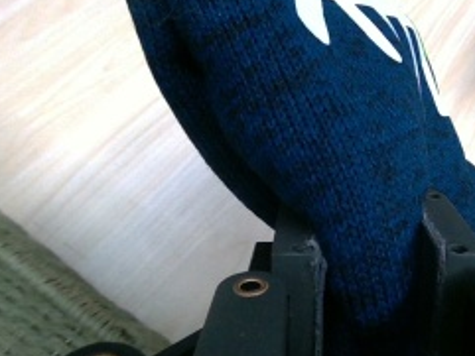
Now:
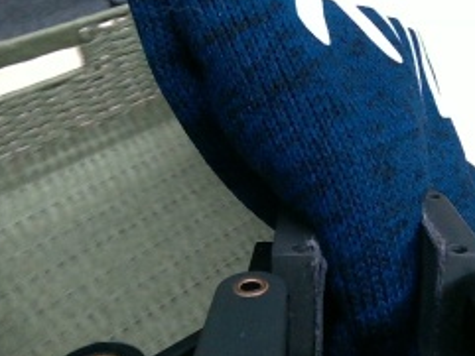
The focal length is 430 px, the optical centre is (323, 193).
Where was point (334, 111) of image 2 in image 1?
moved
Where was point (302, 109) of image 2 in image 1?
moved
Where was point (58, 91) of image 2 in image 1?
out of view
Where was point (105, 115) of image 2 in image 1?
out of view
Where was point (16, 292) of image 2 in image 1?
out of view
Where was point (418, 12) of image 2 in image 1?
out of view
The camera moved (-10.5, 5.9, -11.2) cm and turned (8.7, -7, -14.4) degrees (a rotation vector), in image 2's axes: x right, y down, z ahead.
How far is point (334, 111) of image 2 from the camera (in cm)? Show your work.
In image 1: it moved, so can't triangulate
Depth ≈ 8.8 cm
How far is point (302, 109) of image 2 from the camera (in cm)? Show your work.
In image 1: it moved, so can't triangulate
Depth ≈ 8.7 cm
